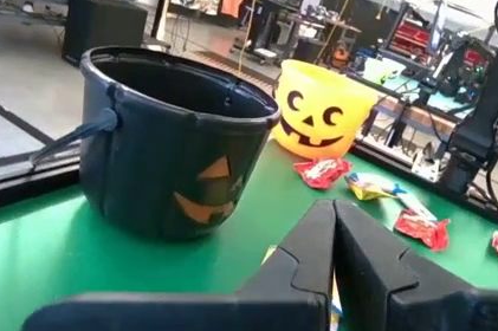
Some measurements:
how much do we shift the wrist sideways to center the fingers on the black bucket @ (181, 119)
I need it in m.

0.094 left

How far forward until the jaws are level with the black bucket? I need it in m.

0.163

